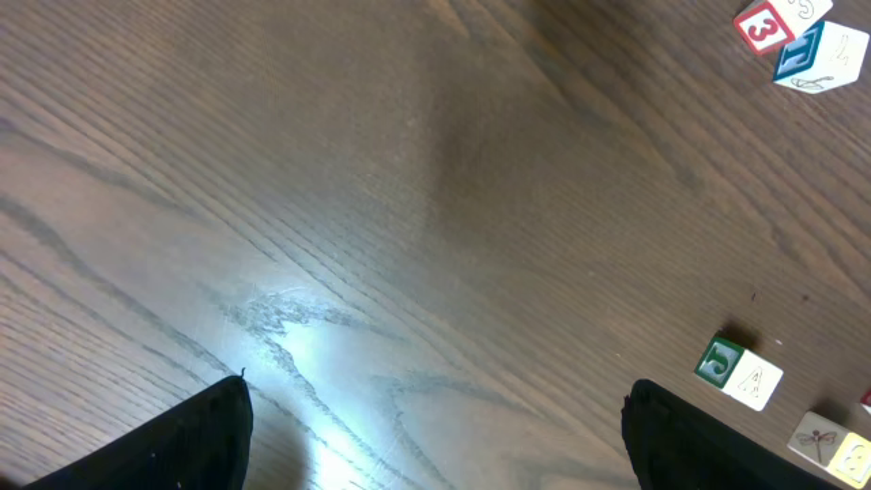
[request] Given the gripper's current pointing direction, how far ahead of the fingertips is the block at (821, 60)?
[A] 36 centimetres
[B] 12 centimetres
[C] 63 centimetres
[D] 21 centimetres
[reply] [D]
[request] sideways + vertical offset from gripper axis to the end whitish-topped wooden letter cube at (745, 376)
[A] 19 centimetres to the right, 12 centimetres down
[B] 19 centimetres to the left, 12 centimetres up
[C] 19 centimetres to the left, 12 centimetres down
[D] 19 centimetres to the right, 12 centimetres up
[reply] [A]
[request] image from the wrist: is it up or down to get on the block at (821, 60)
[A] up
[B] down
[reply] [A]
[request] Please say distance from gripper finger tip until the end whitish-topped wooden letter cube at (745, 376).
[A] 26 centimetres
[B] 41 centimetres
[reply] [A]
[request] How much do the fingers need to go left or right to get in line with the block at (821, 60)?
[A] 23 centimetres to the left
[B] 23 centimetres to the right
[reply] [B]
